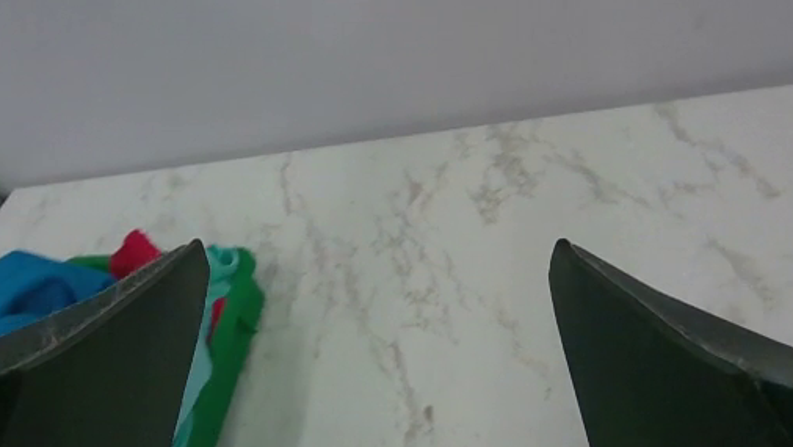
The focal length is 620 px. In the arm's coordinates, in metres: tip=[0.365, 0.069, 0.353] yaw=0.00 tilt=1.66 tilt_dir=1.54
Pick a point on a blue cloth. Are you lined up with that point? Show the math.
Blue cloth: pixel (16, 290)
Going straight down, the gripper lands: below the picture
Offset right in the picture: about -0.363 m
Offset up in the picture: about 0.188 m
Picture right, in the arm's axes = (cos(yaw), sin(yaw)) = (cos(0.00), sin(0.00)) = (1.000, 0.000)
Picture up, in the arm's axes = (-sin(yaw), cos(yaw)) = (0.000, 1.000)
Move = offset right * picture right + offset up * picture up = -0.363 * (1.000, 0.000) + 0.188 * (0.000, 1.000) = (-0.363, 0.188) m
New position = tip + move = (0.365, 0.069) + (-0.363, 0.188) = (0.002, 0.257) m
Distance to move = sqrt((-0.363)^2 + 0.188^2) = 0.409 m
Lined up (within 0.02 m)? 0.409 >= 0.02, so no
